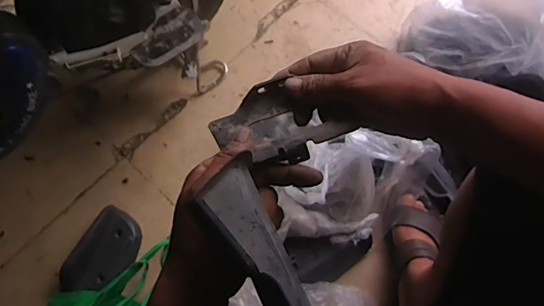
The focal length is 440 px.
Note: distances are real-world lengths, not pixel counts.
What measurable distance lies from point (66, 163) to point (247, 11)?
1.755ft

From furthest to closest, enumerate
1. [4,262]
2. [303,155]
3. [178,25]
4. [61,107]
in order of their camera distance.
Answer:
[61,107], [4,262], [178,25], [303,155]

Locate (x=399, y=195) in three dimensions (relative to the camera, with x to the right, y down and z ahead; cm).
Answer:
(24.9, 8.2, 86.3)

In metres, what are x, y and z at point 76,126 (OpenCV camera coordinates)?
(-0.428, -0.058, 0.975)

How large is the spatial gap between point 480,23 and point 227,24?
0.561 m

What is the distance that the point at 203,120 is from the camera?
3.173 ft

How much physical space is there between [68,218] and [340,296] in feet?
1.833

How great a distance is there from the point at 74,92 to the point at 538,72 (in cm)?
99.1

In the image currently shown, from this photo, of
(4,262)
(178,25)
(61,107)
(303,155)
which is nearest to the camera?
(303,155)

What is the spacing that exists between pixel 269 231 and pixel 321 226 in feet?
1.656

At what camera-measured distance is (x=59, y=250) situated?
2.938 feet

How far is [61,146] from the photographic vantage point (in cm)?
96.3

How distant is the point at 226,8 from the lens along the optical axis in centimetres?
106.2

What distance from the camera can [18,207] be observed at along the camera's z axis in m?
0.914

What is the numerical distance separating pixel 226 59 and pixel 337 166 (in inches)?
16.63

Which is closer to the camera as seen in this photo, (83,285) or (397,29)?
(83,285)

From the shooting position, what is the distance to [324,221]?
2.707 ft

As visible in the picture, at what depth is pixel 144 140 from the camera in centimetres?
96.2

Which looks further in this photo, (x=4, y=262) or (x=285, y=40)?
(x=285, y=40)

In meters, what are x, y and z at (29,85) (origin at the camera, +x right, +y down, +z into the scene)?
(-0.364, -0.102, 0.667)

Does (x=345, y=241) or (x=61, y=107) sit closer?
(x=345, y=241)

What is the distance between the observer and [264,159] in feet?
1.233

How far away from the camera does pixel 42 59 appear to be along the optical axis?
2.186ft
